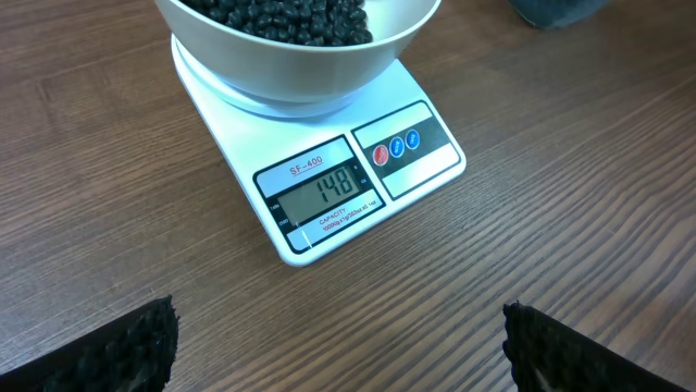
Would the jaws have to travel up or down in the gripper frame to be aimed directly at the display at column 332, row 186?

Down

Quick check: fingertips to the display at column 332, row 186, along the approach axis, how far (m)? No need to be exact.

0.13 metres

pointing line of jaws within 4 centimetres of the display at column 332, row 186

Yes

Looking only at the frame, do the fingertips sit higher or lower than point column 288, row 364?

Higher

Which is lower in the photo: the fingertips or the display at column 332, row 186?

The fingertips

